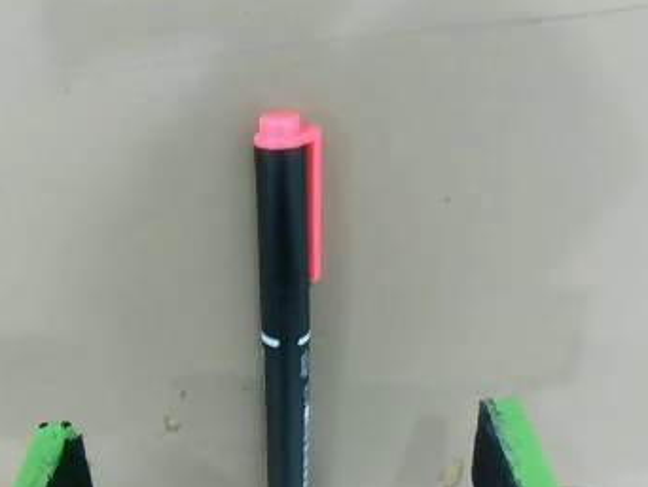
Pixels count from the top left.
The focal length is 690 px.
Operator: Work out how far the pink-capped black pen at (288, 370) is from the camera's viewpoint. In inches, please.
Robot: 5.8in
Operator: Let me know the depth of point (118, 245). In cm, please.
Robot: 14.2cm
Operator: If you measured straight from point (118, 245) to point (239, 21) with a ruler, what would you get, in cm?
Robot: 5.3cm
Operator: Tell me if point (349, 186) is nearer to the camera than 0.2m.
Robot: Yes
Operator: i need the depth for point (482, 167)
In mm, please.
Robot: 147mm
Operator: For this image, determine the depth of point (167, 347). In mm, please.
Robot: 153mm
